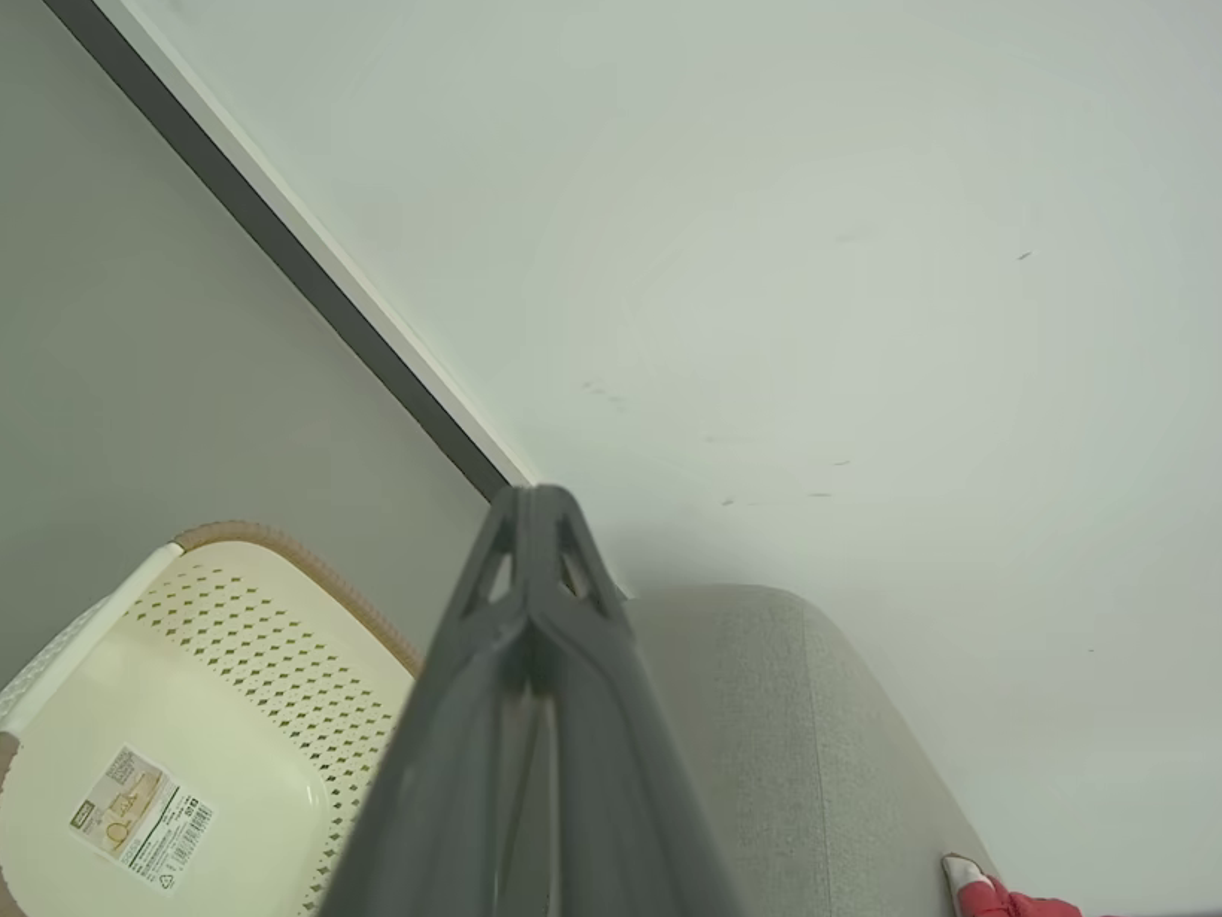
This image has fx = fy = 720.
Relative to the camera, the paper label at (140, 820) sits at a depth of 46.9 centimeters.
